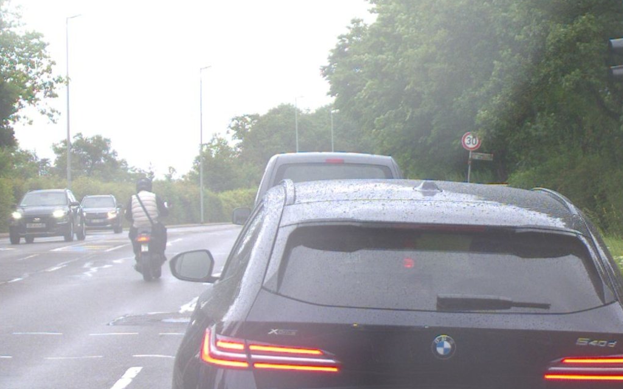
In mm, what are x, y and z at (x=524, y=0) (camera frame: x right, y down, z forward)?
(4571, -4141, 44711)

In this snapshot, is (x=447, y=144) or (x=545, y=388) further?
(x=447, y=144)

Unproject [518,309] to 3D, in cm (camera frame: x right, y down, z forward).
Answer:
(68, 38, 682)

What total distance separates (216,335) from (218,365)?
0.10m

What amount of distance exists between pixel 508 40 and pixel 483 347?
124 feet

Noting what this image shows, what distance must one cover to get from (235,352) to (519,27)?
36.5 metres

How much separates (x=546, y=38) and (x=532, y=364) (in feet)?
109

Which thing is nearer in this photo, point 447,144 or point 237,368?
point 237,368

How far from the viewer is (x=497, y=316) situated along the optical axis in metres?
6.74

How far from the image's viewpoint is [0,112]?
78906 mm

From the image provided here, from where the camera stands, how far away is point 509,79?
4157 cm

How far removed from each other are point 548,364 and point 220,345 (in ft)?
3.52

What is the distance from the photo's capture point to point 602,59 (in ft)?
128

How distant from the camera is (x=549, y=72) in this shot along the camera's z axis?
41.9 metres

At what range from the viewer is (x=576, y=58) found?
3909cm

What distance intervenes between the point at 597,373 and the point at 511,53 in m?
37.9

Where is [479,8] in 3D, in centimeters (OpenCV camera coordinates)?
(356, -393, 4423)

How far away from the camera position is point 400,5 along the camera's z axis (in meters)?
70.5

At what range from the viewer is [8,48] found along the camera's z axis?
79.7 m

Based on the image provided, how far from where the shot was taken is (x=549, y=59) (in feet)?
130
